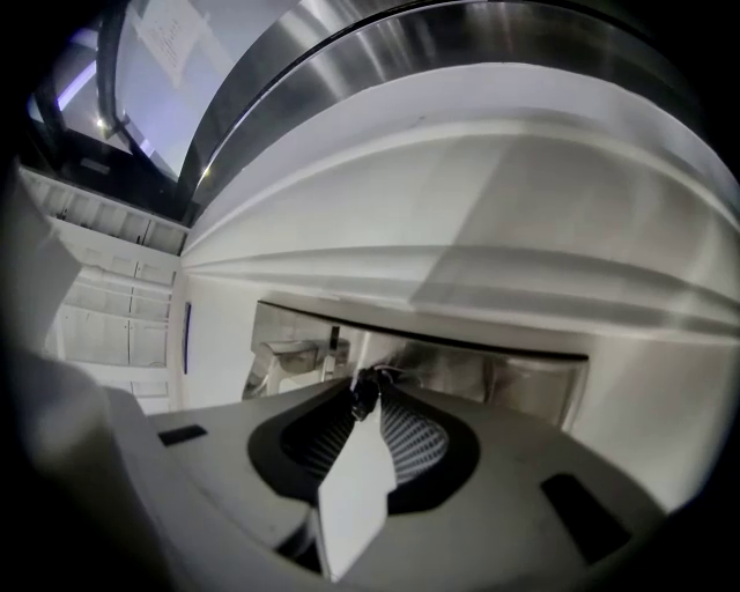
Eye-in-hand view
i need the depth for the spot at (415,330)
approximately 11.3 centimeters

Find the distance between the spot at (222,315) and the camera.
approximately 29.0 centimeters

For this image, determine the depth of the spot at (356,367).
approximately 12.6 centimeters

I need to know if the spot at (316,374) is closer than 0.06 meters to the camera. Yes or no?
no

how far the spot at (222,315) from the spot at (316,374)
approximately 28.9 centimeters

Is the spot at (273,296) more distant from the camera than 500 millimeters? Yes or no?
no

